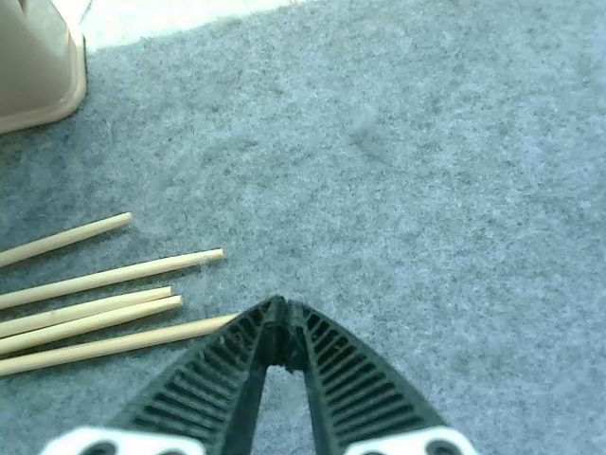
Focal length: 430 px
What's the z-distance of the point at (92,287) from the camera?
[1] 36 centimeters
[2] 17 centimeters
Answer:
2
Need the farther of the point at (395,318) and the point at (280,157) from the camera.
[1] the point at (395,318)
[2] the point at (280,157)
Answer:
2
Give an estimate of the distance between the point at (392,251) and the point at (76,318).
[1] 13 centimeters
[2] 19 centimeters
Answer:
1
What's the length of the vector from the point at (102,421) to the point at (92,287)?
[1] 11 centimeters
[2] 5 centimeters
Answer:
2
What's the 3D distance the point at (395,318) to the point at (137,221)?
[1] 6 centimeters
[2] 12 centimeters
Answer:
2
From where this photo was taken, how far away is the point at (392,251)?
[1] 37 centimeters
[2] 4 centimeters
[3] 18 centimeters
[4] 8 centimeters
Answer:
3
